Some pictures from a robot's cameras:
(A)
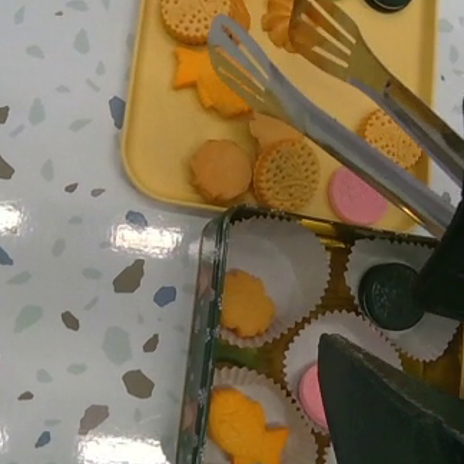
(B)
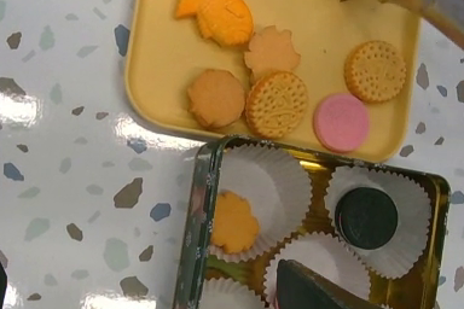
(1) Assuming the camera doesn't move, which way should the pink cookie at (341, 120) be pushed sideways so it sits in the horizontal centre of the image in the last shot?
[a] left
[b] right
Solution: a
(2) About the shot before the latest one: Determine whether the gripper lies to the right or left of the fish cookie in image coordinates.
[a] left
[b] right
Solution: a
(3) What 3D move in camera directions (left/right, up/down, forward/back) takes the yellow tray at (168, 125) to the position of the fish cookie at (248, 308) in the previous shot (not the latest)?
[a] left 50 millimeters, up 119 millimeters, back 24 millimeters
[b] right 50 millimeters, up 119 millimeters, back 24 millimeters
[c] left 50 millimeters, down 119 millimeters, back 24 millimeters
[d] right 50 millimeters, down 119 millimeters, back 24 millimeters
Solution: d
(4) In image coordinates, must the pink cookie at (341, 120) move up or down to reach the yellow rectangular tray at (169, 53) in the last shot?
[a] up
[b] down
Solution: a
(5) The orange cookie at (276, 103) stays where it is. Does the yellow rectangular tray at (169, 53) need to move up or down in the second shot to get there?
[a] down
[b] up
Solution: a
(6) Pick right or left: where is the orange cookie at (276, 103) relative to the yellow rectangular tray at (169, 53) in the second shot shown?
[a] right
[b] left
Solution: a
